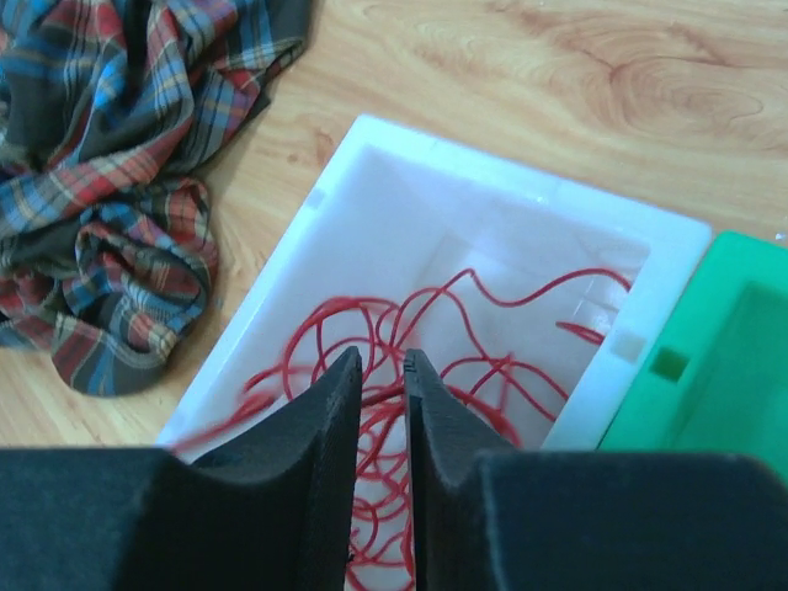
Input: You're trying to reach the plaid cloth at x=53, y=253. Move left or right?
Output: left
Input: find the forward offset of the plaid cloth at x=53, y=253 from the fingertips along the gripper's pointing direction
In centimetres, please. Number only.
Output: 13.1
